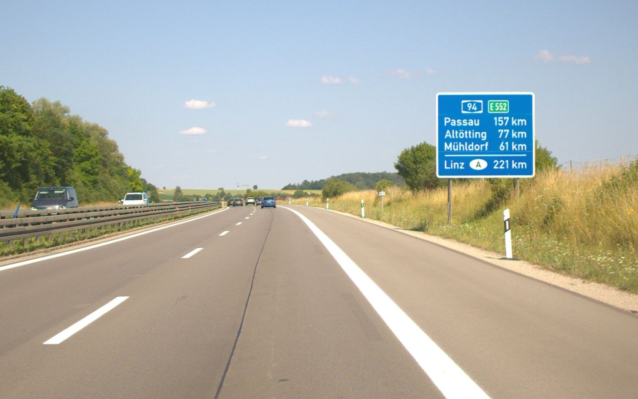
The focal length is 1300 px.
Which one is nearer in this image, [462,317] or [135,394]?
[135,394]

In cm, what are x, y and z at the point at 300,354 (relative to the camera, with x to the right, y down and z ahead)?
(-16, 141, 1197)

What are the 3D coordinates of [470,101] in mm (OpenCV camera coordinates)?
(5408, -3473, 46482)

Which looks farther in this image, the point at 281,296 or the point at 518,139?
the point at 518,139

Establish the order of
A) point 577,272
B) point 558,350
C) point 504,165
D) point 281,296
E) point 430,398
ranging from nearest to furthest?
point 430,398, point 558,350, point 281,296, point 577,272, point 504,165

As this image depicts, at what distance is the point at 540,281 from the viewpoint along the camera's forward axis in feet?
67.3

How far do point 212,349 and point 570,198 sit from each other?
2578 centimetres

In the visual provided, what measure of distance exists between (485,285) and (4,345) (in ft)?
29.5

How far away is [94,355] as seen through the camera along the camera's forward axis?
11869mm

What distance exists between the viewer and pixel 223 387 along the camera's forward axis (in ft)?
32.9

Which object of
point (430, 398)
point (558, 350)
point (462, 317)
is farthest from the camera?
point (462, 317)

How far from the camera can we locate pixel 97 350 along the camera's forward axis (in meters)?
12.4

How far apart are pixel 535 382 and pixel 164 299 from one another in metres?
8.64

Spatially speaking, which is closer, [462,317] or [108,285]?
[462,317]

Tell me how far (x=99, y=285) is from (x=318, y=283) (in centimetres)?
349

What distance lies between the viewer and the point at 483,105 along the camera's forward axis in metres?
46.5

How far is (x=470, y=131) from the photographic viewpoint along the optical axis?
152ft

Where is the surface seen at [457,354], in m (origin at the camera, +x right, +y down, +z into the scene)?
(1.26, 1.40, 11.90)

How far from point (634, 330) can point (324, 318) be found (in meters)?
3.57

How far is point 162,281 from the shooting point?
21.6m

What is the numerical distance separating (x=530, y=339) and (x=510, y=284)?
676 centimetres

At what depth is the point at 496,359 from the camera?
38.3 feet

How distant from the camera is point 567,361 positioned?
11387 millimetres
